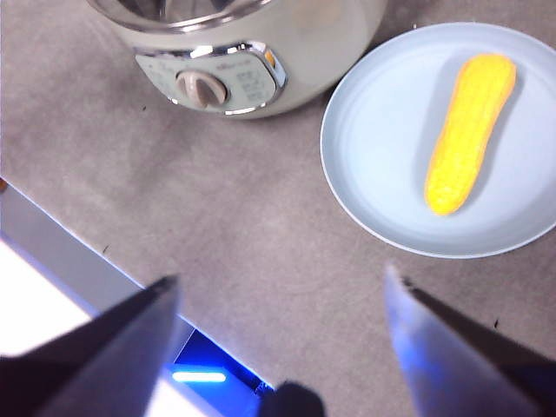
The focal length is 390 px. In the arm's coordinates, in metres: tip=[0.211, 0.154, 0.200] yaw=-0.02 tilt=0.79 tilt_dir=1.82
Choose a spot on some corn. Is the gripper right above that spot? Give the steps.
Corn: pixel (469, 130)
Going straight down, the gripper lands at: (344, 329)
Offset right in the picture: about 0.101 m
Offset up in the picture: about 0.133 m
Picture right, in the arm's axes = (cos(yaw), sin(yaw)) = (cos(-0.02), sin(-0.02)) = (1.000, -0.020)
Picture up, in the arm's axes = (-sin(yaw), cos(yaw)) = (0.020, 1.000)
Move = offset right * picture right + offset up * picture up = 0.101 * (1.000, -0.020) + 0.133 * (0.020, 1.000) = (0.104, 0.131) m
Goal = tip + move = (0.211, 0.154) + (0.104, 0.131) = (0.315, 0.285) m
Length of the move = sqrt(0.104^2 + 0.131^2) = 0.167 m
Lined up (within 0.02 m)? 0.167 >= 0.02, so no
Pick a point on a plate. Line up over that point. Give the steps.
Plate: pixel (383, 173)
Going straight down, the gripper lands at: (344, 329)
Offset right in the picture: about 0.040 m
Offset up in the picture: about 0.125 m
Picture right, in the arm's axes = (cos(yaw), sin(yaw)) = (cos(-0.02), sin(-0.02)) = (1.000, -0.020)
Picture up, in the arm's axes = (-sin(yaw), cos(yaw)) = (0.020, 1.000)
Move = offset right * picture right + offset up * picture up = 0.040 * (1.000, -0.020) + 0.125 * (0.020, 1.000) = (0.043, 0.124) m
Goal = tip + move = (0.211, 0.154) + (0.043, 0.124) = (0.254, 0.278) m
Length of the move = sqrt(0.043^2 + 0.124^2) = 0.131 m
Lined up before moving (within 0.02 m)? 0.131 >= 0.02, so no
